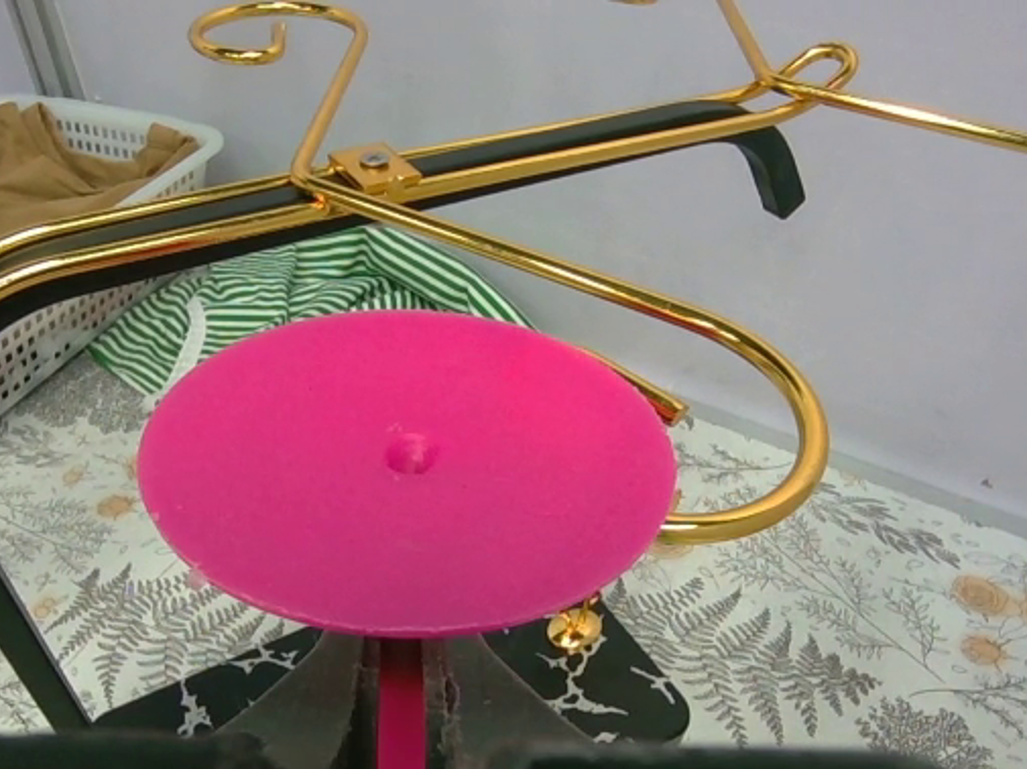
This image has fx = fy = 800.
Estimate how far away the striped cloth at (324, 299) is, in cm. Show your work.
True span ≈ 29.6 cm
Opposite edges: (93, 344), (472, 271)
Apparent span = √((472 - 93)² + (344 - 271)²) = 386 px
Depth = focal length × true span / apparent span = 800 × 29.6 / 386 = 61.3 cm
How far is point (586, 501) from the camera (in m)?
0.10
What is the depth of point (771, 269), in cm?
49.1
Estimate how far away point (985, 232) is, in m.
0.41
